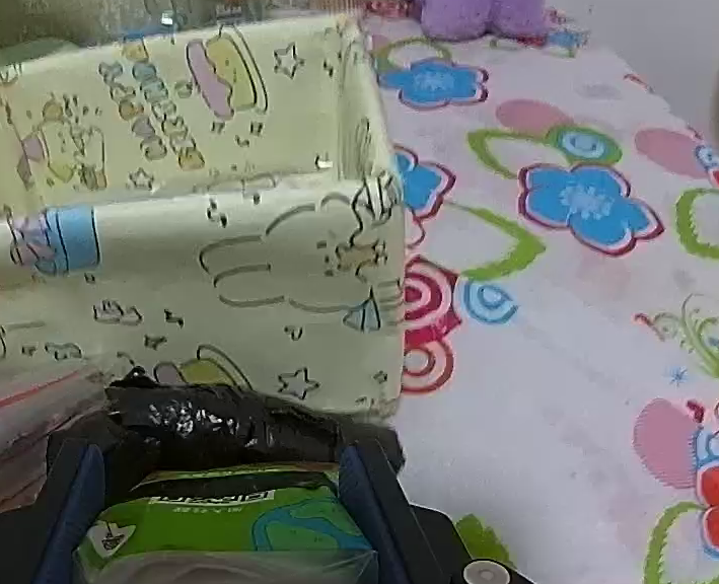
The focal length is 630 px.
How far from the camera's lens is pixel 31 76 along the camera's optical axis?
264 millimetres

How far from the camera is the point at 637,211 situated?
31.4 centimetres

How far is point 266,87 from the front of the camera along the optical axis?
0.28m

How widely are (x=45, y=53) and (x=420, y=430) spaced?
1.728 ft

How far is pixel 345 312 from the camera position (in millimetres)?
185

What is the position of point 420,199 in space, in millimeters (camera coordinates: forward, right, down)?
(327, 33, -48)

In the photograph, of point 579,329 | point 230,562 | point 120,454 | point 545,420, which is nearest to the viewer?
point 230,562

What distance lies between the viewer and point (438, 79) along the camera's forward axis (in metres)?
0.45

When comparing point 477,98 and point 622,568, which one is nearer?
point 622,568

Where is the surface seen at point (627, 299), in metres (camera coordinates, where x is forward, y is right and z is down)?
(0.264, 0.122, 0.003)

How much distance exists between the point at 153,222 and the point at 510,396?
14.4cm

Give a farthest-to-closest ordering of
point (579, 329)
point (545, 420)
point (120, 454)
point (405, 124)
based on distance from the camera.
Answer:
point (405, 124) > point (579, 329) > point (545, 420) > point (120, 454)

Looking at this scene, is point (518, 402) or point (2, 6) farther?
point (2, 6)

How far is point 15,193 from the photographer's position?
0.28 m

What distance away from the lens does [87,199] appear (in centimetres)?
31.0

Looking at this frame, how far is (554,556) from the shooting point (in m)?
0.18

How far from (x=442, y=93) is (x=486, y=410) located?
0.27 meters

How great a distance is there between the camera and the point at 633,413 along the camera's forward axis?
0.720 feet

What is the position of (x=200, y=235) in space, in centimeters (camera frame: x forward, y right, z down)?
(16.0, -4.1, -1.5)

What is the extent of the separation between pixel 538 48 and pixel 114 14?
436 millimetres

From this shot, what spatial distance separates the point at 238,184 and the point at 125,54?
8.8 centimetres

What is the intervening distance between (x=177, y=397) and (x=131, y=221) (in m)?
0.05

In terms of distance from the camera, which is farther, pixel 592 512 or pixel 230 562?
pixel 592 512
